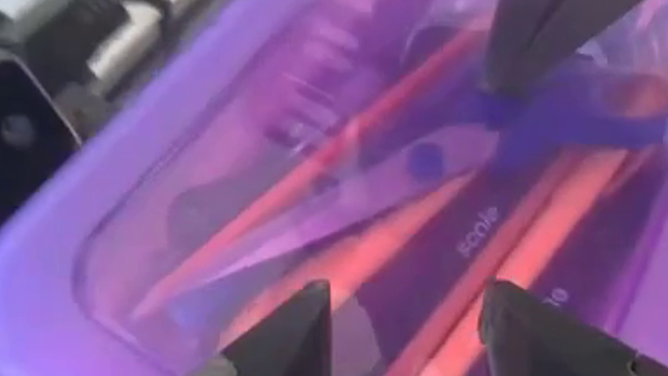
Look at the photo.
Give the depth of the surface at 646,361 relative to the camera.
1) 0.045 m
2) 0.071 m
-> 2)
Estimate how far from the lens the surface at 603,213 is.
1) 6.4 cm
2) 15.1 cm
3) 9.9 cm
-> 2)
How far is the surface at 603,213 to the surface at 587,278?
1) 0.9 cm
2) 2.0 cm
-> 2)
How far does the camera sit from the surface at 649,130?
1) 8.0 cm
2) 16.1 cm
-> 2)
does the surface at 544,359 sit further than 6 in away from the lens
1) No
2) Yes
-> 1)
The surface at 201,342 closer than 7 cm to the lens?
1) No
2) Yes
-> 1)
